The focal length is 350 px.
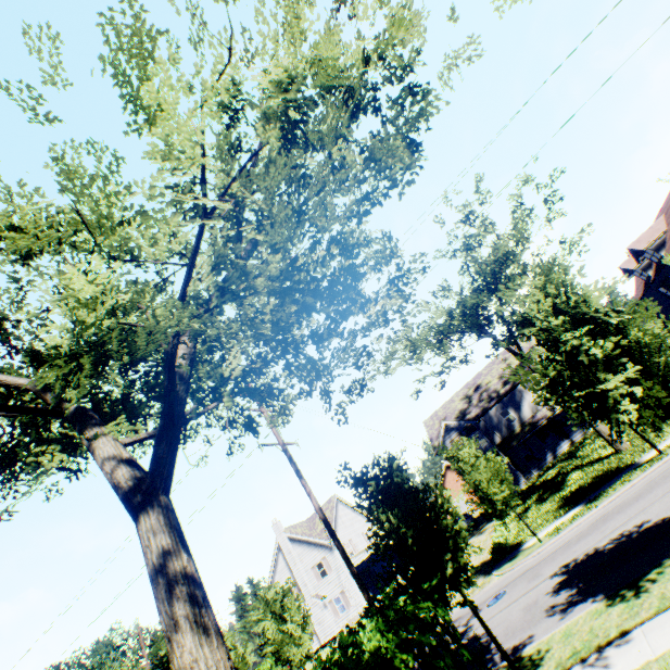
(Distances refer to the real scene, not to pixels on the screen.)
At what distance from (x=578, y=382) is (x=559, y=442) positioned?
29609mm

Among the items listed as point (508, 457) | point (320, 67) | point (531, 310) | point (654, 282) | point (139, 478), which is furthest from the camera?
point (654, 282)

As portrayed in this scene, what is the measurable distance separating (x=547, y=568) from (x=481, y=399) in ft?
80.8

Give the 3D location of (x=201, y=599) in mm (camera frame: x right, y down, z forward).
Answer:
(-1326, 2638, 3458)

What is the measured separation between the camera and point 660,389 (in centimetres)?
790

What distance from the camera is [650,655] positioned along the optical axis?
599cm

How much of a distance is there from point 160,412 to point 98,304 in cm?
712

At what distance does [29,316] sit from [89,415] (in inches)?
92.6

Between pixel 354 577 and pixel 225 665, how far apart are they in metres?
9.20

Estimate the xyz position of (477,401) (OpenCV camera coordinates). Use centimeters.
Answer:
(1549, 720, 3746)

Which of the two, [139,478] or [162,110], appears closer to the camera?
[162,110]

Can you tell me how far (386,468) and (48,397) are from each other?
28.5ft

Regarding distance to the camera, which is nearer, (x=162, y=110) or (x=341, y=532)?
(x=162, y=110)

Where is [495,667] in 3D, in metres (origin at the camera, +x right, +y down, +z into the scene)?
(4.46, 9.21, 9.49)

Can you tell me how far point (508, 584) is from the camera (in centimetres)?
1534

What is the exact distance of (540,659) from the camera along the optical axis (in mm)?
8277

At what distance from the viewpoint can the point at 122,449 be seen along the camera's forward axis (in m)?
4.94

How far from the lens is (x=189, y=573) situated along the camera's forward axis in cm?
360

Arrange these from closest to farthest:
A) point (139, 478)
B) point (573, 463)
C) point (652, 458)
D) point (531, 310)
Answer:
point (139, 478), point (531, 310), point (652, 458), point (573, 463)

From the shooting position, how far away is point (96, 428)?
5.35 meters

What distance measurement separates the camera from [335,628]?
3442cm

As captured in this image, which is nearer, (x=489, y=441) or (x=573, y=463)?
(x=573, y=463)

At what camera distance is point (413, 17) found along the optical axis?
5.48 m
